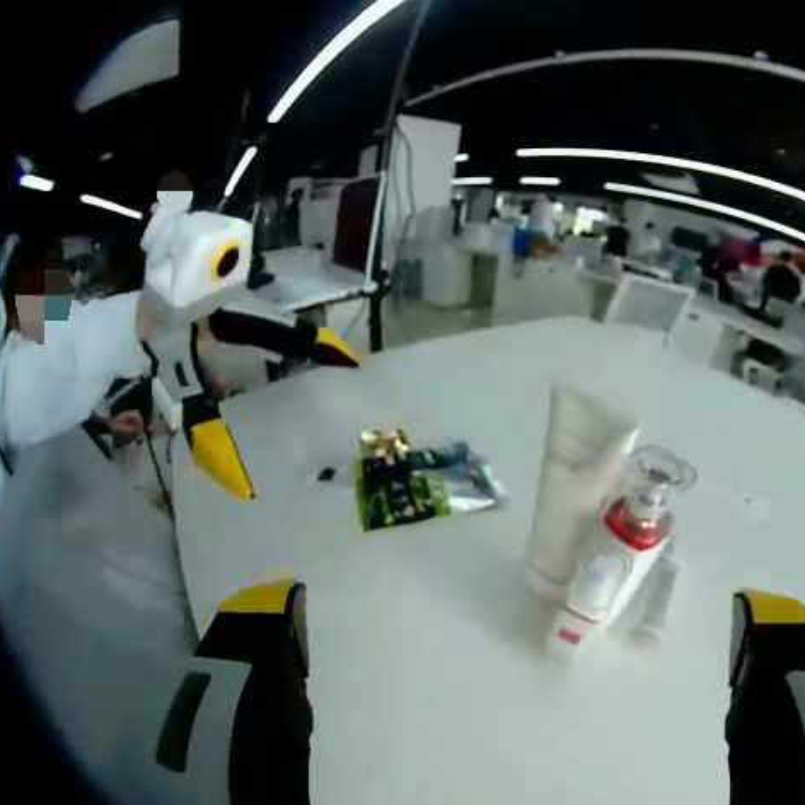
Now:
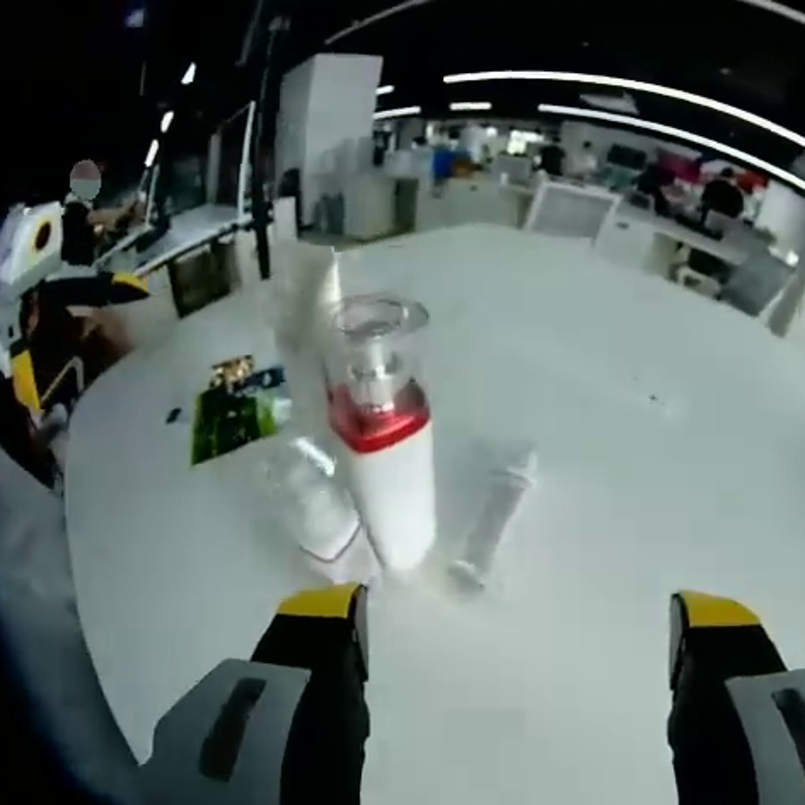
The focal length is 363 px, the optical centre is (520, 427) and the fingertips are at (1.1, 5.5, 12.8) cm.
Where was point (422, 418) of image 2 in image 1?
[665, 529]
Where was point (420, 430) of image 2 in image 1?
[663, 539]
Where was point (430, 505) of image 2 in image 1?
[637, 585]
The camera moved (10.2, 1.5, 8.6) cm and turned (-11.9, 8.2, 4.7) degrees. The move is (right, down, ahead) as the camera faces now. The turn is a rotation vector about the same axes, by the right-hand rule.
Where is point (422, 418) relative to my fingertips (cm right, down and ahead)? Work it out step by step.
Match in image 1: (665, 529)
Lens distortion: too large to triangulate
Estimated depth ≈ 14.3 cm
Right of the camera = (x − centre x) × depth ÷ focal length = (422 − 520) × 14.3 ÷ 363 = -3.9 cm
Down from the camera = (y − centre y) × depth ÷ focal length = (418 − 427) × 14.3 ÷ 363 = -0.4 cm
Offset = (right, down, depth) − fingertips = (-3.9, -0.4, 14.3) − (1.1, 5.5, 12.8) = (-5.0, -5.9, 1.5) cm
Between the fingers? no
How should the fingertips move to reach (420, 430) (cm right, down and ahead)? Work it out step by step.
Match in image 1: (663, 539)
Lens distortion: too large to triangulate
Estimated depth ≈ 14.3 cm
Right of the camera ≈ -4.1 cm
Down from the camera ≈ 0.1 cm
Offset = (right, down, depth) − fingertips = (-4.1, 0.1, 14.3) − (1.1, 5.5, 12.8) = (-5.2, -5.4, 1.5) cm
Between the fingers? no
